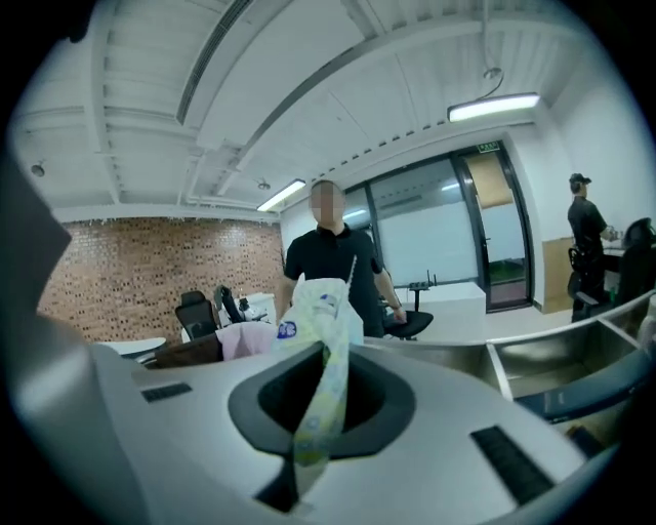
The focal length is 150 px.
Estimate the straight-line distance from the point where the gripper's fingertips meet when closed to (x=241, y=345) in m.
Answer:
0.52

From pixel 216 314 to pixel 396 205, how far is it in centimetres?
417.6

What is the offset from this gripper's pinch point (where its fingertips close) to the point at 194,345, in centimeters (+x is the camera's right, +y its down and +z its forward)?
(-39.9, 20.4, 27.0)

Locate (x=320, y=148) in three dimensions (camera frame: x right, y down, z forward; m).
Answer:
(-0.041, -1.845, 2.160)

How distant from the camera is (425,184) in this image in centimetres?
233.4

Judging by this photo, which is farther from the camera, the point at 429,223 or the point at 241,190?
the point at 241,190

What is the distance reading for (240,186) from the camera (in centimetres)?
272.4

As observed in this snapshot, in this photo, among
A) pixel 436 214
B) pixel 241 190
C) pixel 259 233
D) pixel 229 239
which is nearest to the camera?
pixel 436 214

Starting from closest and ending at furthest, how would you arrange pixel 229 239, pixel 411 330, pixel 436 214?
pixel 411 330
pixel 436 214
pixel 229 239

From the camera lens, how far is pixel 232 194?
2.91 m

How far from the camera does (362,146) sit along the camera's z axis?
7.266ft

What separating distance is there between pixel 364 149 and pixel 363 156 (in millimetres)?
165

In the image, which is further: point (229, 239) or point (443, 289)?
point (229, 239)

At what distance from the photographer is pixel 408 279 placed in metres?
2.78

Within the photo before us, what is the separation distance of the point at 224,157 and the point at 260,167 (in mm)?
630

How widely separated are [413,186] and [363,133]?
1309 mm

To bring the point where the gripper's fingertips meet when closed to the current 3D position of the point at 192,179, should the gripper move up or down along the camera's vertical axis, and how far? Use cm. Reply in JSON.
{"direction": "up", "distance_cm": 136.9}

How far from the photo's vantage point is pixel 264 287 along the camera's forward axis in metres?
4.14

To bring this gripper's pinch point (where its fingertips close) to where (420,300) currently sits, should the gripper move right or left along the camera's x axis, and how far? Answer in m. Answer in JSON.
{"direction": "right", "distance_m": 1.398}

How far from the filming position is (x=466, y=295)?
64.72 inches

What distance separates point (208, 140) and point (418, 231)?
10.946 ft

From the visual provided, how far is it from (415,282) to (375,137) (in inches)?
103.44

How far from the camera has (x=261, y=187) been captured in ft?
8.42

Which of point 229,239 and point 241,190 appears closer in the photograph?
point 241,190

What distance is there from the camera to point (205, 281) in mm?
3000

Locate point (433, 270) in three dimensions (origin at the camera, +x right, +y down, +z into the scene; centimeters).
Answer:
(200.3, 11.8, 249.7)

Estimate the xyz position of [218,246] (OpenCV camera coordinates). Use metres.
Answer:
(-2.483, -0.410, 3.322)
